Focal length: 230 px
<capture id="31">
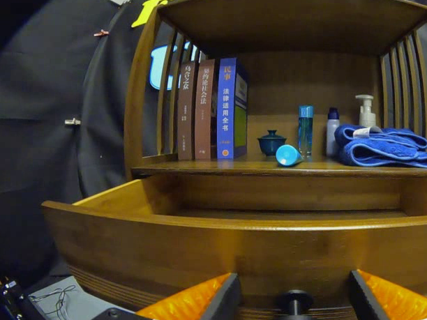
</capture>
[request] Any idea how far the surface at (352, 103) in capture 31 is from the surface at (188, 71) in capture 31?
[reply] about 441 mm
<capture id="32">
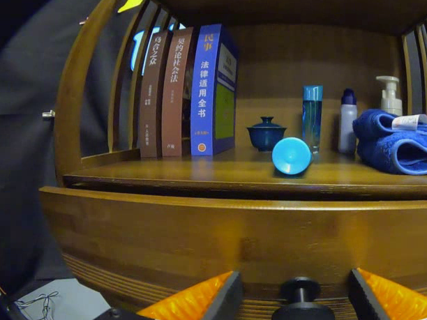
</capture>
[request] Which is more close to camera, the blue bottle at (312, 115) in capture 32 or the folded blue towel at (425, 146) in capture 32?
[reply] the folded blue towel
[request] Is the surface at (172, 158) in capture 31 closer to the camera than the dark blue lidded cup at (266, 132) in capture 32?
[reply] no
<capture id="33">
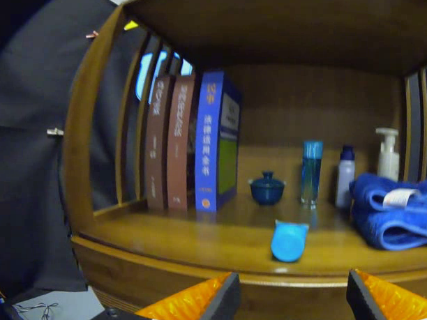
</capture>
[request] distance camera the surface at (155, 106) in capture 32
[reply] about 375 mm
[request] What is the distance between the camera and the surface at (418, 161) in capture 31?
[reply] about 253 mm
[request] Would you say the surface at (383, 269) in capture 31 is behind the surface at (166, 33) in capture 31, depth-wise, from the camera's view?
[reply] no
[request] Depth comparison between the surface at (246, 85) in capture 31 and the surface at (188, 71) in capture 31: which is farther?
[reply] the surface at (246, 85) in capture 31
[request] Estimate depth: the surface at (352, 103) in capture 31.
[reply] about 526 mm
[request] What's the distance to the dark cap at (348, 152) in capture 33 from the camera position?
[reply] about 344 mm
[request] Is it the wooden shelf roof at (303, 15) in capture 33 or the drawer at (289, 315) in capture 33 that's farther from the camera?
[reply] the wooden shelf roof
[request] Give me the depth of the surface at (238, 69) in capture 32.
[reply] about 502 mm
